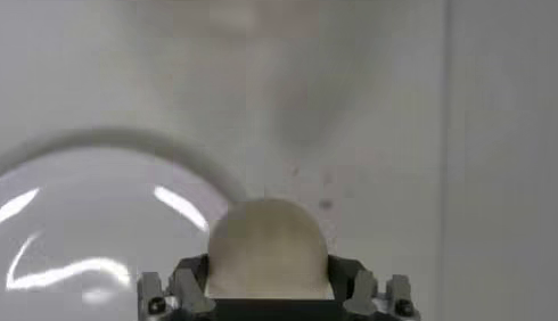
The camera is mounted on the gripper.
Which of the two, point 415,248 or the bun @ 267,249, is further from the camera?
point 415,248
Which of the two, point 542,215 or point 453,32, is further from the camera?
point 453,32
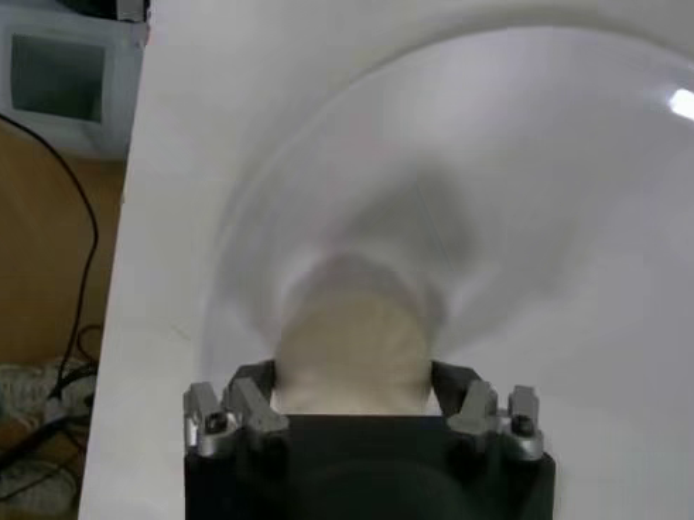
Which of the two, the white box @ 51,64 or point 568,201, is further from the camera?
the white box @ 51,64
